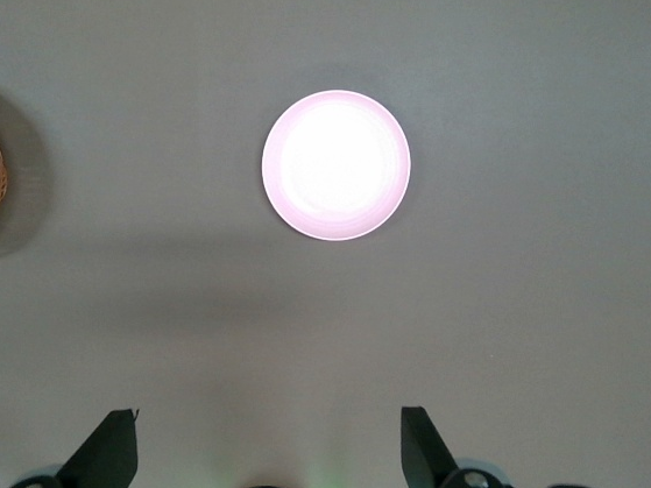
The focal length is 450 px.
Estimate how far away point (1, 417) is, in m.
0.708
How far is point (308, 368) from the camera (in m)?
0.684
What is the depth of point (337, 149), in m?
0.612
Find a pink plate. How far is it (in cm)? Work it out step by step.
Position in the image: (335, 157)
Edge pixels: (336, 91), (336, 240)
Size in pixels = 240 - 91 = 149 px
True size: about 19.7 cm
Depth = focal length * true size / size in pixels = 450 * 19.7 / 149 = 59.5 cm
